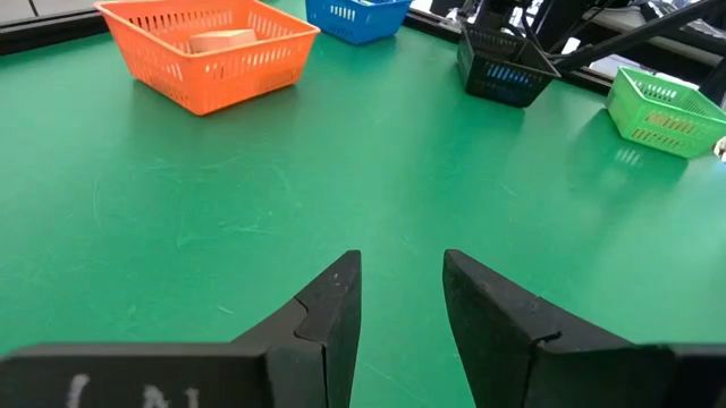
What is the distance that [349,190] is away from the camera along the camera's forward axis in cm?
28.5

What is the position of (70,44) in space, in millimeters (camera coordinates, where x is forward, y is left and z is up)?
(352, 286, 158)

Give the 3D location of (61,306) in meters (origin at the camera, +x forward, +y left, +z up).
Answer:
(0.173, 0.145, -0.047)

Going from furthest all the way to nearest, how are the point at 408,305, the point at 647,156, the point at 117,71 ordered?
the point at 647,156 > the point at 117,71 > the point at 408,305

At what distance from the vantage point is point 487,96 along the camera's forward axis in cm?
47.7

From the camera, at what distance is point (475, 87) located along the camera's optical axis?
47.1 cm

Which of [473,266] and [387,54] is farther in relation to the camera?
[387,54]

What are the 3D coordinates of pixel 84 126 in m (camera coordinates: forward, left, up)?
(0.270, 0.209, 0.061)

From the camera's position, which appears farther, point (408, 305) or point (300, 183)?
point (300, 183)

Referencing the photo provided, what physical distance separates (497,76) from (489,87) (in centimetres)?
1.8

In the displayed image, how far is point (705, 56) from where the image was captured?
0.759 meters

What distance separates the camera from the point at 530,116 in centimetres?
47.7

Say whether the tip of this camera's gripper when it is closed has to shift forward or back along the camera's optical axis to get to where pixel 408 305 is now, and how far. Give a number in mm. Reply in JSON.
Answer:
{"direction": "forward", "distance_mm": 109}

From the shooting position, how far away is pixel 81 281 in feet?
0.603

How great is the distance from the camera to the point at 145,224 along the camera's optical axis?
0.715ft

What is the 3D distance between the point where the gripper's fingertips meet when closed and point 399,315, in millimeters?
112

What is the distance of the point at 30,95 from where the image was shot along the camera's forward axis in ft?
0.922

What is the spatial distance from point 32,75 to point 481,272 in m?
0.392

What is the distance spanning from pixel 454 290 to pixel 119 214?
213mm

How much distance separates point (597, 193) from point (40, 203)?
45.2cm

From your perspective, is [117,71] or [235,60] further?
[117,71]

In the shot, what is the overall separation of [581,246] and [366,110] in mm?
238

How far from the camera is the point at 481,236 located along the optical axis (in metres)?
0.280

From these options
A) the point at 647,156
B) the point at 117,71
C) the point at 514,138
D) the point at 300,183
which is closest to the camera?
the point at 300,183

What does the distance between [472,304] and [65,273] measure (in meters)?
0.205

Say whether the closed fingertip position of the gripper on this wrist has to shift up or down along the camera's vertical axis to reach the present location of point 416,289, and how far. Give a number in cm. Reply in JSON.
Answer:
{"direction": "down", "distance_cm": 3.2}

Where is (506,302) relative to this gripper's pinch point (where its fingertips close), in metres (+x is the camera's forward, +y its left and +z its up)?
(-0.038, -0.018, 0.000)
